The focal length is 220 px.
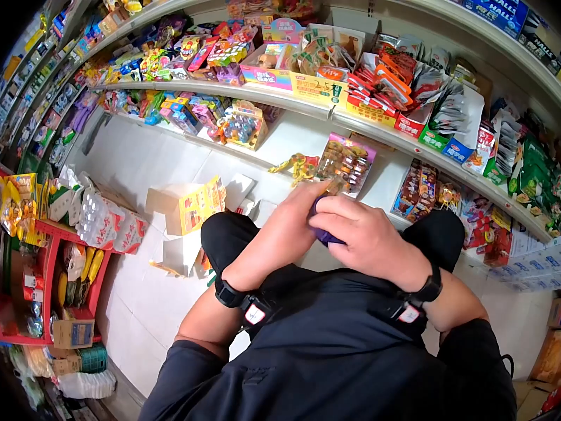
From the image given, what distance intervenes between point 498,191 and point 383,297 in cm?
47.9

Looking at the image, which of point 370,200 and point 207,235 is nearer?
point 207,235

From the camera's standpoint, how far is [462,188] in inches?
28.07

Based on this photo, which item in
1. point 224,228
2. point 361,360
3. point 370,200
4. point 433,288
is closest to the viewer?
point 361,360

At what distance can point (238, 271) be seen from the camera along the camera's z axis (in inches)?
11.26

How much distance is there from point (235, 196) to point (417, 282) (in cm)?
99.1

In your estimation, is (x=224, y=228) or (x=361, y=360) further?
(x=224, y=228)

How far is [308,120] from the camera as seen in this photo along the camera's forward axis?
1.00 meters

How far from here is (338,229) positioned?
0.25 metres

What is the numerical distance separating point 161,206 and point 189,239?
227mm

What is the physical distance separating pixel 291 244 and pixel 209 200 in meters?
0.83

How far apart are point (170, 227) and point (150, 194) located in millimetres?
194

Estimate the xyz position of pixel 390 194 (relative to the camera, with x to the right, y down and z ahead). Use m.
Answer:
(0.452, -0.067, 0.811)

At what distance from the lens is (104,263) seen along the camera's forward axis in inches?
39.94

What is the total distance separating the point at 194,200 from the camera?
107.4 centimetres

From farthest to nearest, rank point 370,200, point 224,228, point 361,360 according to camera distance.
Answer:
point 370,200
point 224,228
point 361,360

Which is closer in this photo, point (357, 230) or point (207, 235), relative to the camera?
point (357, 230)

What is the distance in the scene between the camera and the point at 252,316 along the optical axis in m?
0.29

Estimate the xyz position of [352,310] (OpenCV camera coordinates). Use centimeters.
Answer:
(10.6, 15.1, 28.7)

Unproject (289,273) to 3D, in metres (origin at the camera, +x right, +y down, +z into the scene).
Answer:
(0.021, 0.162, 0.539)

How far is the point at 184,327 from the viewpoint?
0.30m

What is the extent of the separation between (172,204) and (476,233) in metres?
1.45

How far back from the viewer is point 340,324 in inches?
10.67
